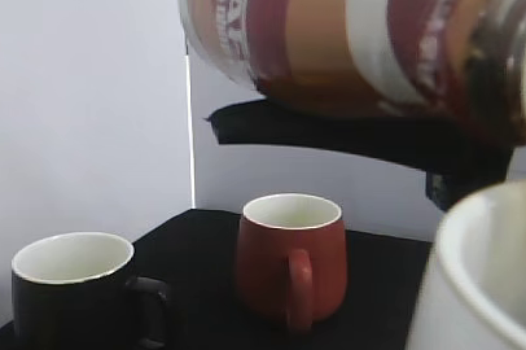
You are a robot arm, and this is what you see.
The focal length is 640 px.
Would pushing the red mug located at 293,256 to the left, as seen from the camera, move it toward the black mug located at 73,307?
yes
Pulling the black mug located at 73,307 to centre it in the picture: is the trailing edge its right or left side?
left
